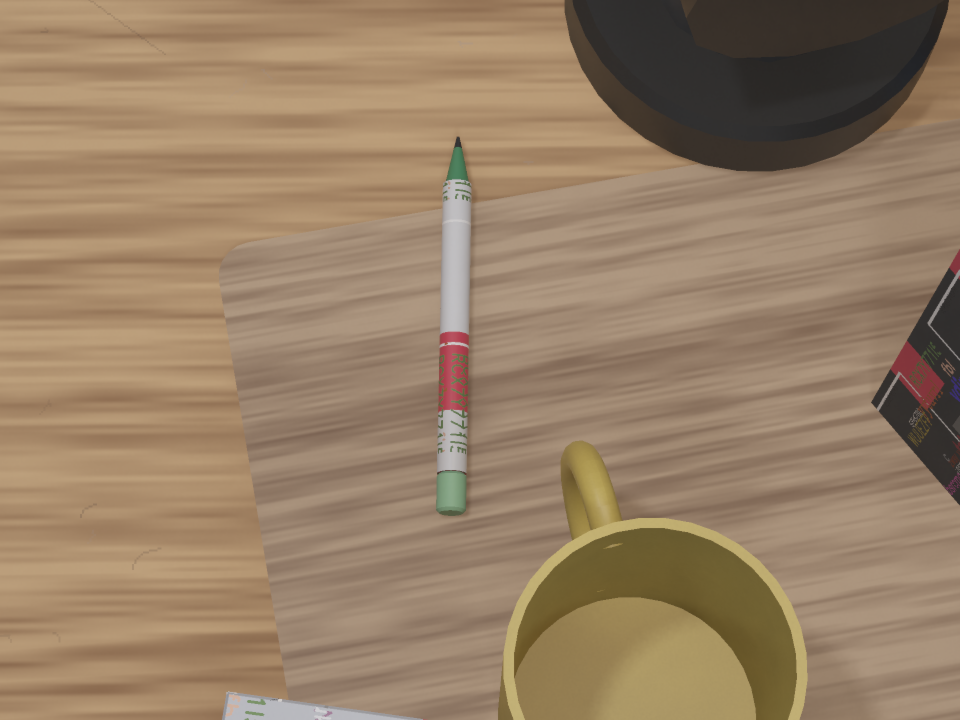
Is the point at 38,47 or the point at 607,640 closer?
the point at 607,640

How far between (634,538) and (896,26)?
0.725ft

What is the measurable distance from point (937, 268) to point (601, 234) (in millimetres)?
116

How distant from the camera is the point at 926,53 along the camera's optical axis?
32.46 inches

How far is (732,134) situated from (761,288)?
5.5 centimetres

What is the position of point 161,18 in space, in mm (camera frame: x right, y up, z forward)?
(-113, 121, 863)

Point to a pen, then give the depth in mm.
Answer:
(454,338), 816 mm

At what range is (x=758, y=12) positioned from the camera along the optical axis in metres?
0.735

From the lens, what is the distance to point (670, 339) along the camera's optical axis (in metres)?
0.827

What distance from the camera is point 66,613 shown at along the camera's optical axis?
799 mm

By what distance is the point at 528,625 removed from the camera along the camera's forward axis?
73.8 centimetres

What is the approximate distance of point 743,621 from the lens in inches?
29.60

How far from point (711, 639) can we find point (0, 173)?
0.962 feet

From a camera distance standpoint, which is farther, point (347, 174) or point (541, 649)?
point (347, 174)

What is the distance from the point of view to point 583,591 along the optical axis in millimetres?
770

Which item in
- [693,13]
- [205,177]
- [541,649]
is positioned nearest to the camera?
[693,13]

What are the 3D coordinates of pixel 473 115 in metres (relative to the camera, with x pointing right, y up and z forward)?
(-0.002, 0.086, 0.853)

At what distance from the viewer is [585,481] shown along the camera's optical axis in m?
0.721
